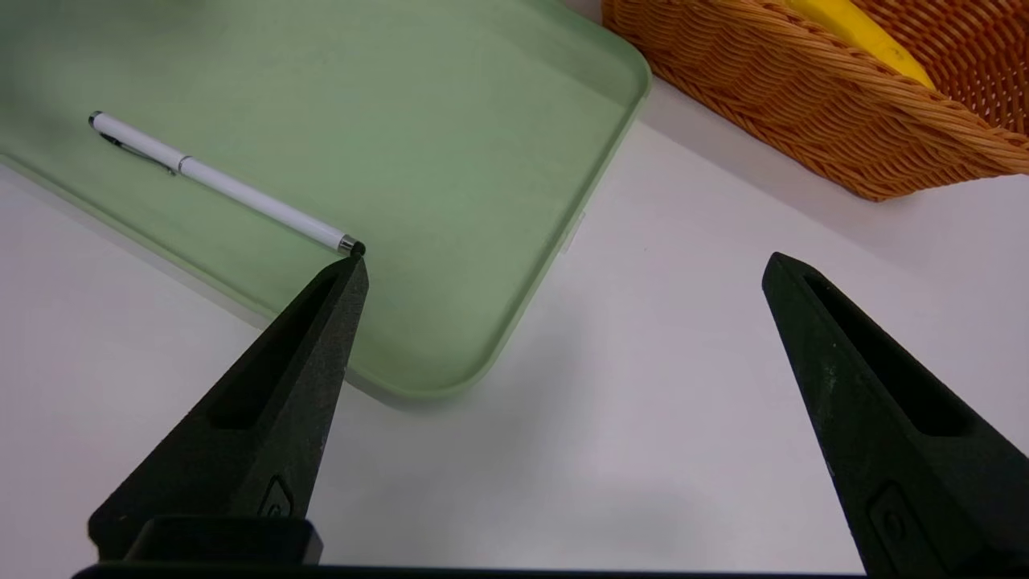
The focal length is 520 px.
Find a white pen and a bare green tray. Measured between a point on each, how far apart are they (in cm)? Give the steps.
White pen: pixel (119, 133), depth ≈ 23.7 cm
Bare green tray: pixel (423, 117), depth ≈ 28.7 cm
Difference in the image plane ≈ 13.3 cm
Depth difference = 28.7 − 23.7 = 5.0 cm
Total distance = √(difference in the image plane² + depth difference²) = √(13.3² + 5.0²) = 14.2 cm
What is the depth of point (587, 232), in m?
0.280
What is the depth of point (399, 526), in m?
0.203
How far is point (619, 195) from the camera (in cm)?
29.6
